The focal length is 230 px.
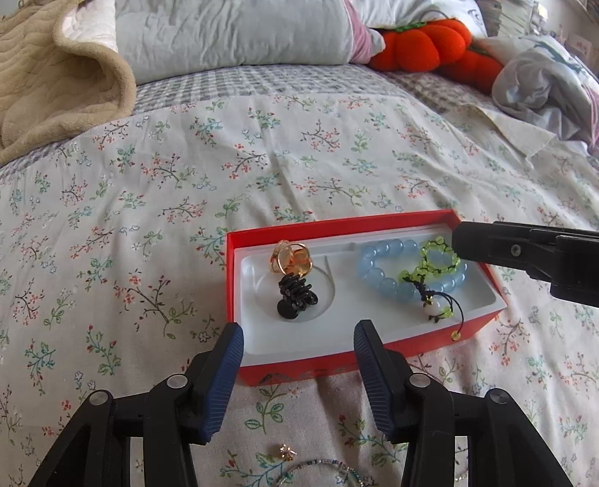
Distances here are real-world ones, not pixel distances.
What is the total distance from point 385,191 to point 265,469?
0.938 feet

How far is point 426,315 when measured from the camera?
0.153m

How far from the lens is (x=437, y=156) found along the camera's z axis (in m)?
0.363

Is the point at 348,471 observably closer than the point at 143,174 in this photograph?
Yes

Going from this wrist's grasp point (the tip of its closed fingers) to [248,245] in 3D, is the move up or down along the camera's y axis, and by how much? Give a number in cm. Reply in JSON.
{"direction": "up", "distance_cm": 4.0}

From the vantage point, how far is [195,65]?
50.3 centimetres

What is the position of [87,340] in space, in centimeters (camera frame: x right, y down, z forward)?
(-18.3, 7.6, 17.6)

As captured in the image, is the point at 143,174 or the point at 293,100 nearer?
the point at 143,174

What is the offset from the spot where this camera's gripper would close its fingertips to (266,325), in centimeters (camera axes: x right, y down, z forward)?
(-2.0, 0.8, 2.6)

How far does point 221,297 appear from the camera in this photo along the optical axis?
0.215m

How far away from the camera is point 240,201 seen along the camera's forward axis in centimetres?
28.7

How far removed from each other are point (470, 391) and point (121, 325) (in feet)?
0.932

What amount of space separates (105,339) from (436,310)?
0.248 meters

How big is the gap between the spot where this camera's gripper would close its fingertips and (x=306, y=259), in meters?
0.060

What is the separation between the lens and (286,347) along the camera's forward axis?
14.7cm

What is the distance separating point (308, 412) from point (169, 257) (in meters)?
0.179

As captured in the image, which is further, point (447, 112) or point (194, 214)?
point (447, 112)

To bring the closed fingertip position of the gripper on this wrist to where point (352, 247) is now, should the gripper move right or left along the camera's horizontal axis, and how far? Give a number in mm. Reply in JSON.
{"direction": "right", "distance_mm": 37}

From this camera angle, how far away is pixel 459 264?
0.171 metres

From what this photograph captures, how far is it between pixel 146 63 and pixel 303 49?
0.370m

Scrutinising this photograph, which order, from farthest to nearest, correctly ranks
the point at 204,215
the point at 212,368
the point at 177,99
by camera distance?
the point at 177,99
the point at 204,215
the point at 212,368

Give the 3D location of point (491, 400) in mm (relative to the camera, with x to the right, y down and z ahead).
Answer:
(56, 43, 58)

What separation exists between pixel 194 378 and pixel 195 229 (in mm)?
207

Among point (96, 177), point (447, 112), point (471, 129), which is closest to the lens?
point (96, 177)

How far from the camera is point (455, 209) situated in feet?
0.910

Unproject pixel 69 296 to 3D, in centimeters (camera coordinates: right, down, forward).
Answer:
(-22.7, 4.3, 19.7)

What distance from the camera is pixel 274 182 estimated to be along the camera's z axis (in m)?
0.314
